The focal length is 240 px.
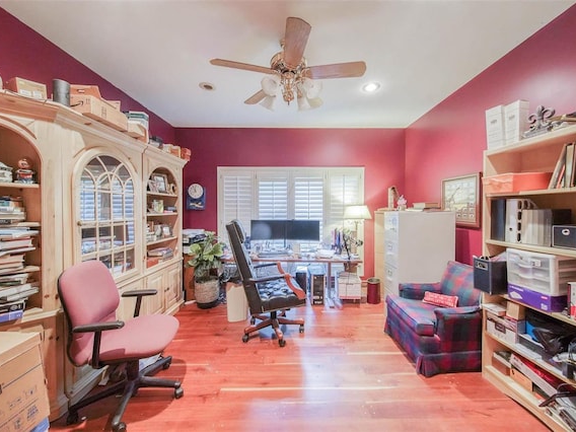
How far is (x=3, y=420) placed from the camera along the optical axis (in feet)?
3.57

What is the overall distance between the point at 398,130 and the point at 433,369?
11.0 feet

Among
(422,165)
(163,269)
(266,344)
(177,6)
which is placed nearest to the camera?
(177,6)

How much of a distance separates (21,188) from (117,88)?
5.47 ft

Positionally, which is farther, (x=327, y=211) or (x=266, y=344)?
(x=327, y=211)

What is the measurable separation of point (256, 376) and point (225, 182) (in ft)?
9.40

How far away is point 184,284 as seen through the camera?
3.38 m

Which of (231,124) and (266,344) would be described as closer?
(266,344)

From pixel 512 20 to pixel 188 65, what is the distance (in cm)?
257

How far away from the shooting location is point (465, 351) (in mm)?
1906

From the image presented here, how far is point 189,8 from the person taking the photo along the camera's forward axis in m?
1.60

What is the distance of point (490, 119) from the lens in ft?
5.93

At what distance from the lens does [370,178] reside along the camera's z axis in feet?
12.8

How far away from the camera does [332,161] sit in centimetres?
389

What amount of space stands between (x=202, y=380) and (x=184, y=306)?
155cm

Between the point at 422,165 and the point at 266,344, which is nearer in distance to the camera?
the point at 266,344

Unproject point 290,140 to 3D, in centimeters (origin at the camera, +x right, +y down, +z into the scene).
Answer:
(5, -123, 389)

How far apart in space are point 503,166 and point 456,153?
3.24 ft

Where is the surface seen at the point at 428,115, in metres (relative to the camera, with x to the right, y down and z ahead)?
(1.93, -1.38, 3.22)

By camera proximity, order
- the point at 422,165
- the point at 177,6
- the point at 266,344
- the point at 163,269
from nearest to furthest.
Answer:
the point at 177,6 → the point at 266,344 → the point at 163,269 → the point at 422,165

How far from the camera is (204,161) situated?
3.97 m

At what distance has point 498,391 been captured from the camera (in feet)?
5.60

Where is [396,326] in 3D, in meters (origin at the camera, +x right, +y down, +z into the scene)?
(1.07, 1.08, 2.32)
